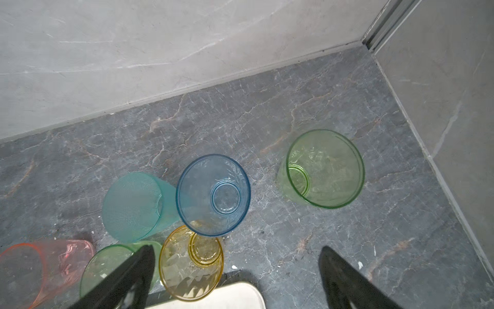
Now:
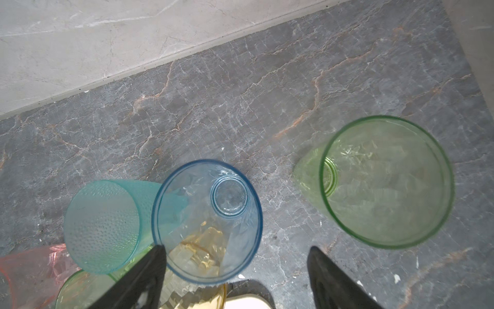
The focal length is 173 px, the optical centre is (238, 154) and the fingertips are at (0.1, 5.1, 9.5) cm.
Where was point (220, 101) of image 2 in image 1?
[219, 124]
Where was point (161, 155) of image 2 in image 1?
[170, 165]
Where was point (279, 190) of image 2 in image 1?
[265, 193]
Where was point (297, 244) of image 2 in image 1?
[281, 237]
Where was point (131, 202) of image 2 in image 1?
[158, 190]
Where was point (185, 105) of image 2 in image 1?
[192, 126]
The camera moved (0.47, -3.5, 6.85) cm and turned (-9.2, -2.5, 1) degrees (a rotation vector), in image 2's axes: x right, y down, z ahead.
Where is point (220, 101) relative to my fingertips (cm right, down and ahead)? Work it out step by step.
In image 1: (219, 124)
Lens distortion: small
Without the rotation = (219, 124) rotated by (9.2, 2.5, -1) degrees = (225, 95)
Shift in y = 95 − 101 = -6 px, too small to triangulate
Estimated depth ≈ 27.8 cm
Right of the camera ≈ -2.9 cm
Down from the camera ≈ -8.0 cm
Offset = (right, down, depth) − fingertips = (-2.9, -8.0, 27.8) − (0.1, 5.1, 9.5) = (-3.0, -13.1, 18.3) cm
Would the fingertips close on that exact spot? no
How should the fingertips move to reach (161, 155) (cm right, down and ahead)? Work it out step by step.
In image 1: (170, 165)
Lens distortion: small
Without the rotation = (170, 165) rotated by (9.2, 2.5, -1) degrees = (178, 138)
Shift in x = 178 − 161 = 17 px
Pixels from centre = 178 − 238 = -60 px
Depth = (focal length × move right − pixels from centre × move ahead) / shift = (173 × 0.47 − (-60) × 6.85) / 17 = (81.31 − (-411)) / 17 = 492.31 / 17 = 29.0 cm
Right of the camera ≈ -12.7 cm
Down from the camera ≈ 0.1 cm
Offset = (right, down, depth) − fingertips = (-12.7, 0.1, 29.0) − (0.1, 5.1, 9.5) = (-12.8, -5.0, 19.5) cm
Would the fingertips close on that exact spot? no
